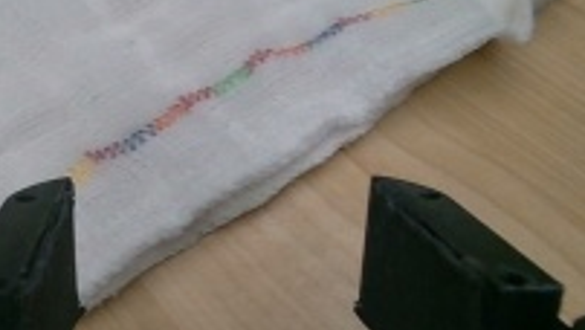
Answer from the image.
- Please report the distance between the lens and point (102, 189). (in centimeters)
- Around 16.0 centimeters
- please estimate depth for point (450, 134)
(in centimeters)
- Around 19.7 centimeters
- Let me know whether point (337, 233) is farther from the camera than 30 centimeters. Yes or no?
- No
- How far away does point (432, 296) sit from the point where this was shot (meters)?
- Around 0.084 meters
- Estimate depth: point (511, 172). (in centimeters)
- Around 19.4 centimeters
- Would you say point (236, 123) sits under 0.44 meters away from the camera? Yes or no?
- Yes
